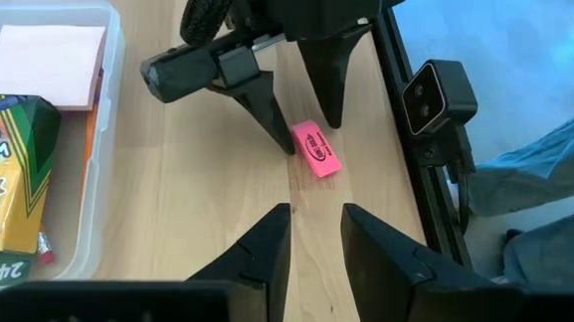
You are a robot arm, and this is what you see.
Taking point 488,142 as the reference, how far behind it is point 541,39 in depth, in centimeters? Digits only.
28.0
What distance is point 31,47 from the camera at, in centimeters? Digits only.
24.0
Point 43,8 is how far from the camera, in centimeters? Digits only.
24.9
